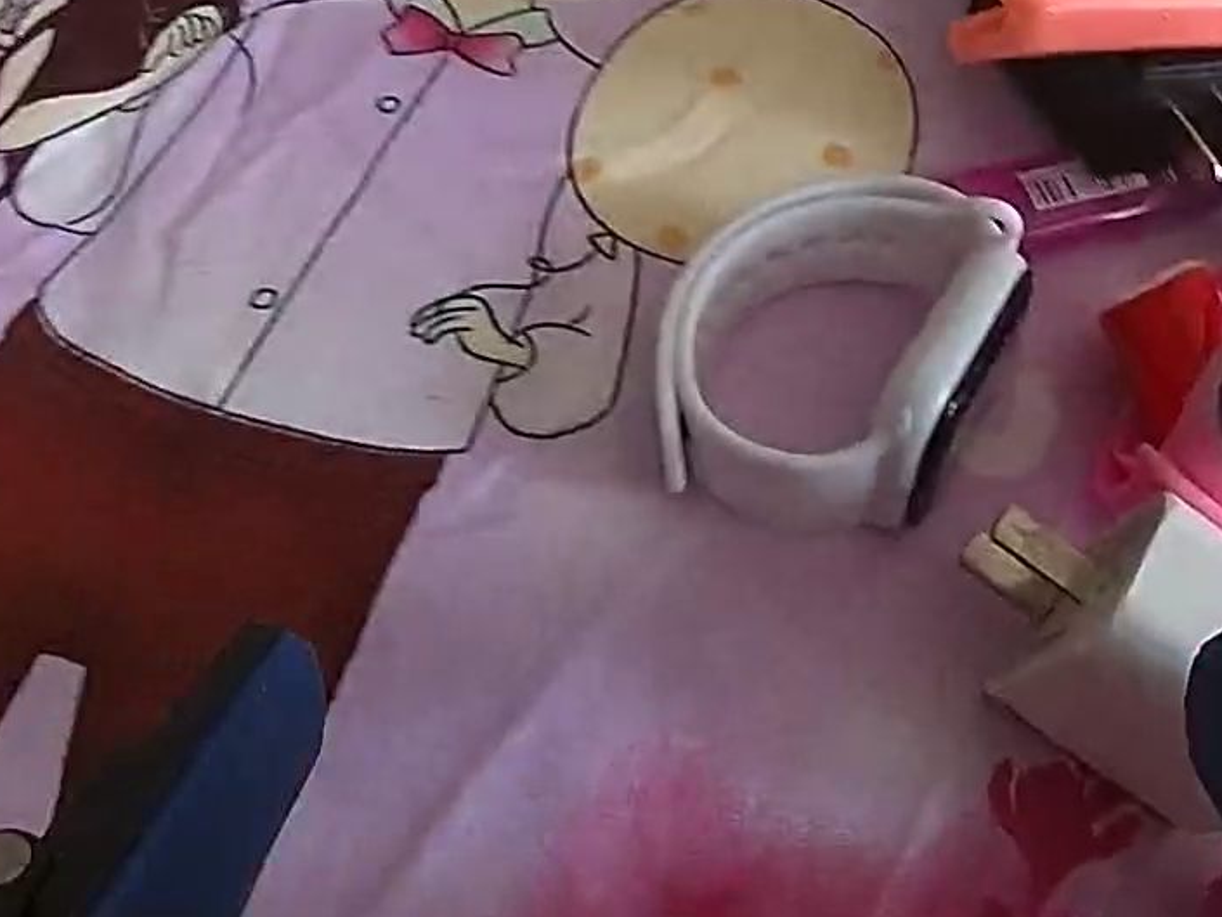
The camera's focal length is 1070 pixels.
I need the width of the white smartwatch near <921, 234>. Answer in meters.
0.046
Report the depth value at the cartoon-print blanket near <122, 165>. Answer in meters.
0.165
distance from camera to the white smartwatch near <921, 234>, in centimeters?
16.6
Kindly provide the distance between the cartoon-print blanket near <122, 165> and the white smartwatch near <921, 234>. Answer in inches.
5.5
